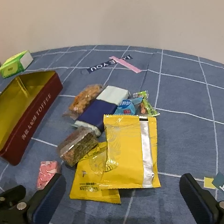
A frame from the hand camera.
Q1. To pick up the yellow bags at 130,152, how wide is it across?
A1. It measures about 6.2 cm.

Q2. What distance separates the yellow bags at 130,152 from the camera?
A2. 16.9 cm or so.

